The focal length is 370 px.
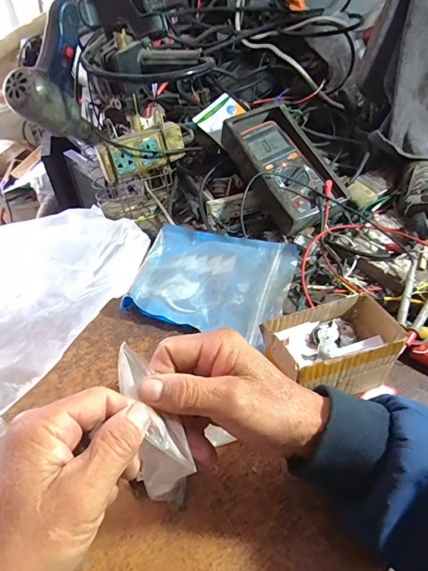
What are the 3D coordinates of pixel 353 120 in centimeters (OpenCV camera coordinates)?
(26.2, -30.8, 69.0)

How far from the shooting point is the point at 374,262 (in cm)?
49.4

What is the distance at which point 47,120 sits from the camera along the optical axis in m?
0.47

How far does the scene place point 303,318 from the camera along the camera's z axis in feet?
1.20

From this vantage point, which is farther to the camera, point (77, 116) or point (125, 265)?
point (77, 116)

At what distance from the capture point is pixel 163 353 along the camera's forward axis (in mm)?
261

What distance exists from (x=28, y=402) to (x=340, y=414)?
30.7cm

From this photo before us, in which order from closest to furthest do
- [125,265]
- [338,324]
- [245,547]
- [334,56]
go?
[245,547]
[338,324]
[125,265]
[334,56]

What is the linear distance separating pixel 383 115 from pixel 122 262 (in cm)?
54.1

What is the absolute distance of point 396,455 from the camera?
0.23 m

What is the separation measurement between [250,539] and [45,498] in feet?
0.58

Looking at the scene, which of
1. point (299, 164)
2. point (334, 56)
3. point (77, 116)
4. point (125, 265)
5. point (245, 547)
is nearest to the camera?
point (245, 547)

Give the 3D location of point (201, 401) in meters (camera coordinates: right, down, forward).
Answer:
(-0.008, 0.074, 0.234)

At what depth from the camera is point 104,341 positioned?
1.439 ft

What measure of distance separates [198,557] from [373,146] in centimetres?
62.4

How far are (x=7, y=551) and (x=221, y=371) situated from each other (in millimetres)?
145

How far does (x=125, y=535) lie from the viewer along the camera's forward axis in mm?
289

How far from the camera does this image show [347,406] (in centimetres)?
25.7

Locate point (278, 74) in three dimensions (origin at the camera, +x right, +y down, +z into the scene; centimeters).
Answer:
(14.3, -47.1, 82.3)

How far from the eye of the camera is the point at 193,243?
51.8 cm

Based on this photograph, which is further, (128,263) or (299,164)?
(299,164)

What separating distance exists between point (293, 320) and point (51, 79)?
42.0 cm

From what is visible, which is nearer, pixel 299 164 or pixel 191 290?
pixel 191 290
